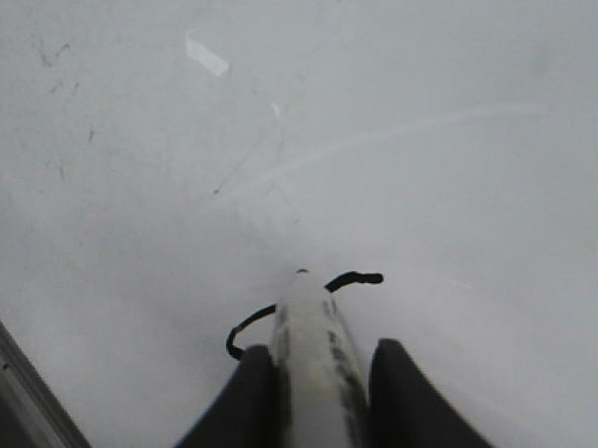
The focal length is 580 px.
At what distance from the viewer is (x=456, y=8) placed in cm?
17.0

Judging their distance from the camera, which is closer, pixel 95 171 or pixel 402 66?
pixel 402 66

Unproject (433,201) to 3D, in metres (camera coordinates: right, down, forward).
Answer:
(0.040, -0.007, 0.173)

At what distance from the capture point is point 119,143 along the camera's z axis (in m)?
0.227

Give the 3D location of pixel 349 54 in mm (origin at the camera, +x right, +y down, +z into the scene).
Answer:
(16, -54, 185)

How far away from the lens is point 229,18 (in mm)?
205

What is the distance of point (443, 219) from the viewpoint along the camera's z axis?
0.172 meters

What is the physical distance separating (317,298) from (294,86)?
0.070 m

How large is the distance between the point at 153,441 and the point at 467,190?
0.484 ft

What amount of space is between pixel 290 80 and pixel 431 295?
0.084 m

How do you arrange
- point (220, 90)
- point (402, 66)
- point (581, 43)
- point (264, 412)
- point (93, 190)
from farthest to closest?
point (93, 190), point (220, 90), point (402, 66), point (581, 43), point (264, 412)

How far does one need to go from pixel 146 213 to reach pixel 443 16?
12.5 centimetres

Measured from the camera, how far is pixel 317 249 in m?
0.190

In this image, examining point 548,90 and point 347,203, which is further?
point 347,203

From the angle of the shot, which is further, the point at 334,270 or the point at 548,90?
the point at 334,270

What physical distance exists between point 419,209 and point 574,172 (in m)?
0.044

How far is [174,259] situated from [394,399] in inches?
5.59

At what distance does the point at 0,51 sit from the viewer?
0.256 m

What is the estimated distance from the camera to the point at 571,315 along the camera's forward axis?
0.157m

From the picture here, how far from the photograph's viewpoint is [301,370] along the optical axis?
0.326 ft

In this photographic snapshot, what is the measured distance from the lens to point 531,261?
16.1 centimetres

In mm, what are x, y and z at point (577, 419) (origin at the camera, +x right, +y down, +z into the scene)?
(76, 53, 157)

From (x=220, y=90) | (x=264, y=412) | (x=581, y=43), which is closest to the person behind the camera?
(x=264, y=412)
